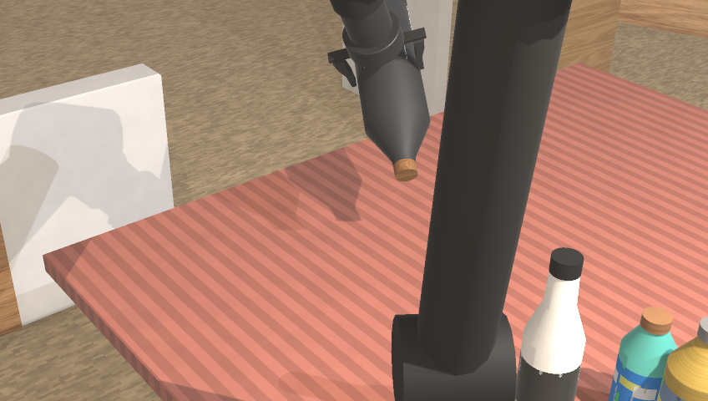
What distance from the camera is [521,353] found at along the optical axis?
0.90m

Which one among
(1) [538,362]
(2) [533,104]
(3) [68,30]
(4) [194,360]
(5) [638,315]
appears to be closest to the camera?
(2) [533,104]

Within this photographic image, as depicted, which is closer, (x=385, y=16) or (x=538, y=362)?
(x=538, y=362)

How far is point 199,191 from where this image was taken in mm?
2763

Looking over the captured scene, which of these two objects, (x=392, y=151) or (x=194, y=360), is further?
(x=392, y=151)

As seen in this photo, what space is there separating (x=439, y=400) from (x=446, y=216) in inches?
7.56

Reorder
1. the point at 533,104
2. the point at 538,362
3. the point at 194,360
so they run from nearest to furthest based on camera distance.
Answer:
the point at 533,104
the point at 538,362
the point at 194,360

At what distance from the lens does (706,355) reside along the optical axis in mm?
848

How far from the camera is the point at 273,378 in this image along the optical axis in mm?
1030

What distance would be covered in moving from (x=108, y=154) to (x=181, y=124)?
102.6cm

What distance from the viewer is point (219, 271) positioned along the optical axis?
47.61 inches

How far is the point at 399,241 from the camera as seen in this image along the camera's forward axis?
1.28 meters

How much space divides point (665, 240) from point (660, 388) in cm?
44.1

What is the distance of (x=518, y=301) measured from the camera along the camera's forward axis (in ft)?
3.82

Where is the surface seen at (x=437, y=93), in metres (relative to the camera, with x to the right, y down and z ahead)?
(0.284, -0.364, 3.072)

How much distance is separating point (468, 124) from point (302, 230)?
739 mm

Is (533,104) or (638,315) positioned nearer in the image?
(533,104)

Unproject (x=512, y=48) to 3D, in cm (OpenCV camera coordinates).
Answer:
(9.3, -8.9, 53.4)

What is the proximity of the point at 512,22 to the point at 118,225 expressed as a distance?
6.099 ft

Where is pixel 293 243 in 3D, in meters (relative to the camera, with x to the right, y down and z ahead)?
(-0.085, 0.060, 1.270)

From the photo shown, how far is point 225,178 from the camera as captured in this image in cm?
283.8

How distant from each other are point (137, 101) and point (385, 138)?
1.12 m

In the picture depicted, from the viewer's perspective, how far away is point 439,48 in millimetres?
2985
